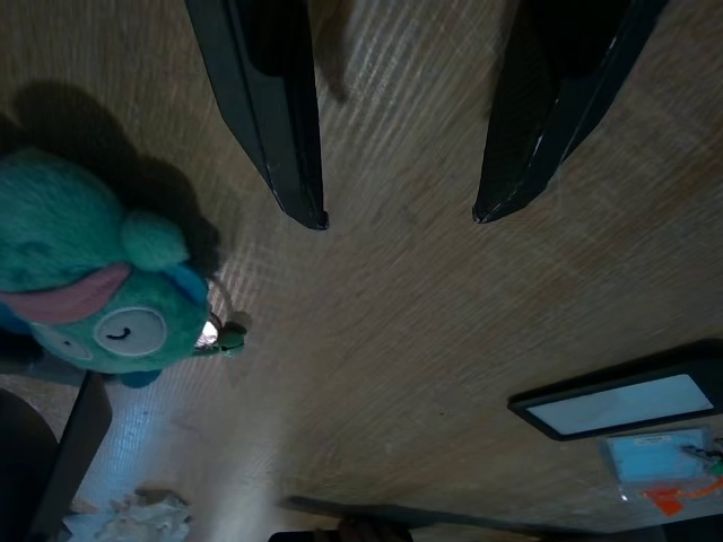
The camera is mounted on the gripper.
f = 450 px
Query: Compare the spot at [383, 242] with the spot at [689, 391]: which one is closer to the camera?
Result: the spot at [383, 242]
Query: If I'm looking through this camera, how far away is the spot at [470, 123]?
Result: about 13.1cm
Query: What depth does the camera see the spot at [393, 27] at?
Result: about 11.2cm
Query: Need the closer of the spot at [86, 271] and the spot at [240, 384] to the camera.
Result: the spot at [86, 271]
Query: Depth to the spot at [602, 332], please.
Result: about 20.6cm
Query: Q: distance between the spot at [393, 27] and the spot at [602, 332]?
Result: about 16.4cm
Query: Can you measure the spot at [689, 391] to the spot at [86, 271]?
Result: about 27.8cm
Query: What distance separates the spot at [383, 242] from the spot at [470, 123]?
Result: about 5.6cm
